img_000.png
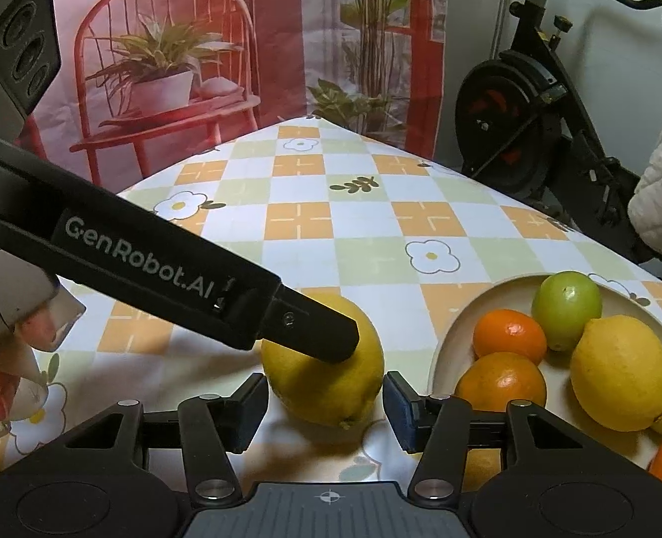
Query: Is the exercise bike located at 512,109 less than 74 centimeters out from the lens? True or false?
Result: false
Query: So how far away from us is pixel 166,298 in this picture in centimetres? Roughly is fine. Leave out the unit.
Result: 7
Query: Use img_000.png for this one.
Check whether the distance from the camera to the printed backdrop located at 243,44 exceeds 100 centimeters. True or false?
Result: false
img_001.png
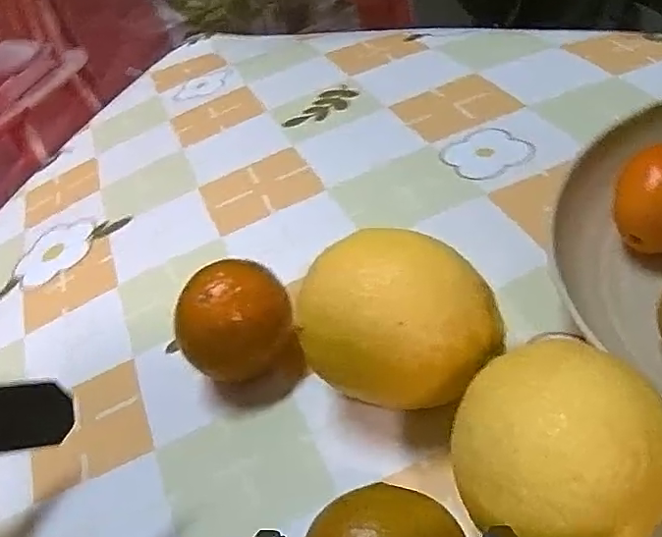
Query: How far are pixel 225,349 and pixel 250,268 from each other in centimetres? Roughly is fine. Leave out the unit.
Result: 3
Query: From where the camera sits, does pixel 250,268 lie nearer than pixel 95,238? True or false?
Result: true
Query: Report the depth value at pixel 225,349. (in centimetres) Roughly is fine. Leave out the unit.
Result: 25
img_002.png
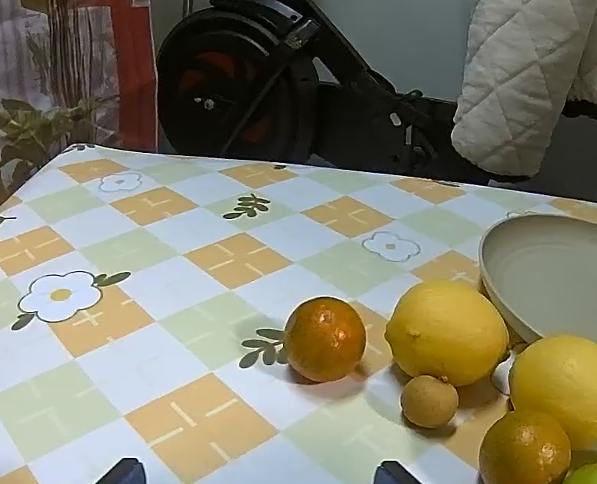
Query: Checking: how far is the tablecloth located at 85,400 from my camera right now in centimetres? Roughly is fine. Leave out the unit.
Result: 28
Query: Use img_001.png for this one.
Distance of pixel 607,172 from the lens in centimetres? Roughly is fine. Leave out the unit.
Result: 27
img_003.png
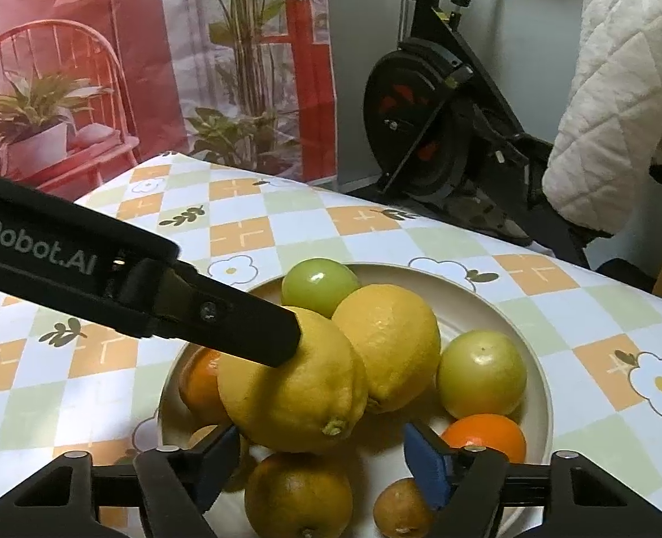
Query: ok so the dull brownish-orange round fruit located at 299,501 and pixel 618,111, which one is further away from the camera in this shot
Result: pixel 618,111
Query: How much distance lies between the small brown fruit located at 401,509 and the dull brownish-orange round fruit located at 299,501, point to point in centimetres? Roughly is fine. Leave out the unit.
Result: 4
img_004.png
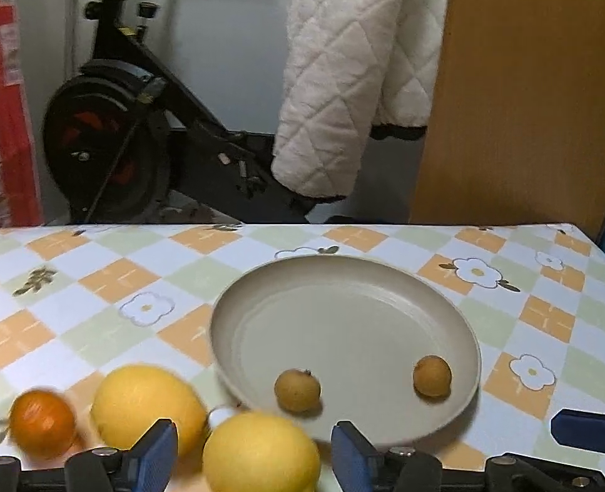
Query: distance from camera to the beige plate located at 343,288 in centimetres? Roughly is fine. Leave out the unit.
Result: 40
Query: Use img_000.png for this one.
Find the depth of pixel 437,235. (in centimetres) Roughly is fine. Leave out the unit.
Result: 29
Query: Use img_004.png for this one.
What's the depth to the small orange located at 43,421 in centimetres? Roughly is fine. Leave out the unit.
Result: 22
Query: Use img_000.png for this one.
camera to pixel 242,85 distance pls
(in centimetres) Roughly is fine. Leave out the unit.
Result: 77
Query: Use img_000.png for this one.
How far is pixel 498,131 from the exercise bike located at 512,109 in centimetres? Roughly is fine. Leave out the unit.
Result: 10
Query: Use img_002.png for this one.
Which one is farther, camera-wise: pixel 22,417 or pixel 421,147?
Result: pixel 421,147
